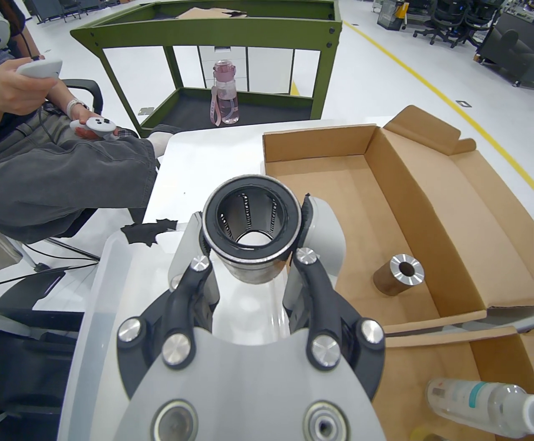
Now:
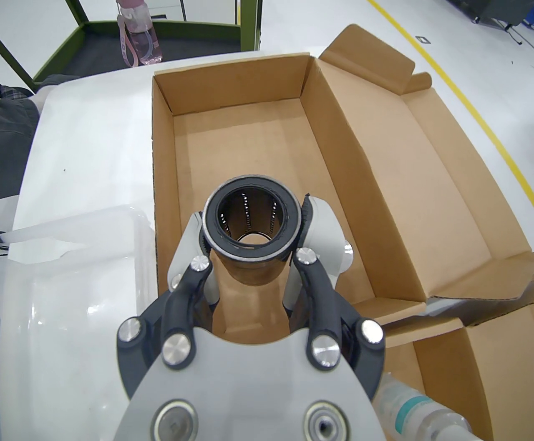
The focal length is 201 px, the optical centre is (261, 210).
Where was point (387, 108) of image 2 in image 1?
[439, 165]
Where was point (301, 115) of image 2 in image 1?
[366, 167]
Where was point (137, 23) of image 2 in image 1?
[226, 93]
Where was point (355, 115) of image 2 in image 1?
[415, 168]
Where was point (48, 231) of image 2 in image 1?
hidden
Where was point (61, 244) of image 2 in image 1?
hidden
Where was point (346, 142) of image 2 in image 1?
[409, 188]
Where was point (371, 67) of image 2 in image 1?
[424, 133]
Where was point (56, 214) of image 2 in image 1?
hidden
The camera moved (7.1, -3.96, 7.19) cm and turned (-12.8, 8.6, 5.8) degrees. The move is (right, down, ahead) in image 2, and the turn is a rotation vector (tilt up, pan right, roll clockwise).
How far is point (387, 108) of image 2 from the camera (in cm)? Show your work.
Same point in image 1: (439, 165)
Lens distortion: too large to triangulate
Depth ≈ 28.6 cm
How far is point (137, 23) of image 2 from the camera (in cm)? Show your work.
Same point in image 1: (226, 93)
Lens distortion: too large to triangulate
Depth ≈ 52.3 cm
